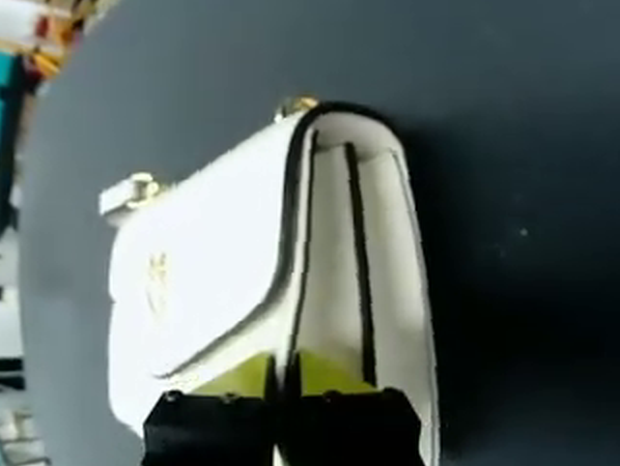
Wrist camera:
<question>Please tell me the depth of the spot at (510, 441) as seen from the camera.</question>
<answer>0.136 m from the camera.</answer>
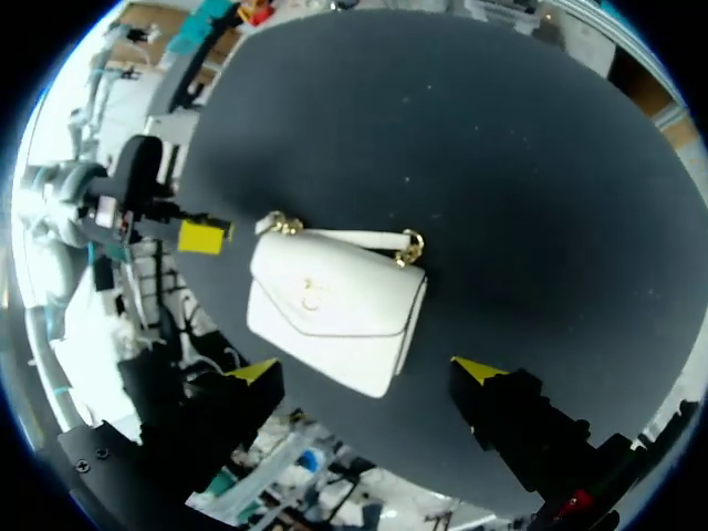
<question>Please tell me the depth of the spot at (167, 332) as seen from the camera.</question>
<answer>1.603 m from the camera.</answer>
